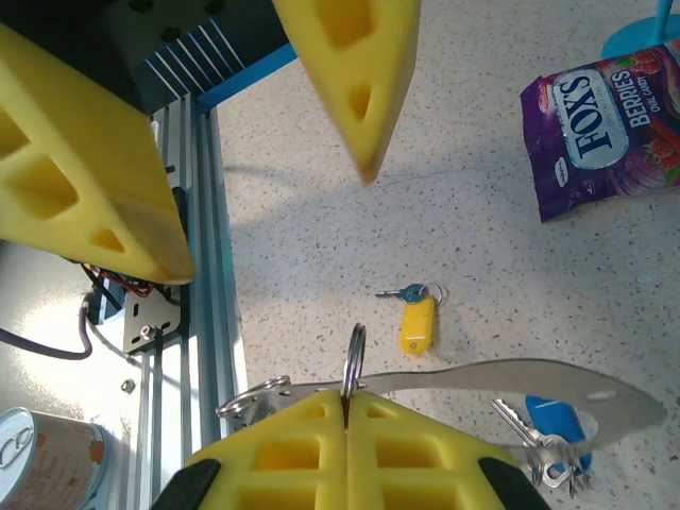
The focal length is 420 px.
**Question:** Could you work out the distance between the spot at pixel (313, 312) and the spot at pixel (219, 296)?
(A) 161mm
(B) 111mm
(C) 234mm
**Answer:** B

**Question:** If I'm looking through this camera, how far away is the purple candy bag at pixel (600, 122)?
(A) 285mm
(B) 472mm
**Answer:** A

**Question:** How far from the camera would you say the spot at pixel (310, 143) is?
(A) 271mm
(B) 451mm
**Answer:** B

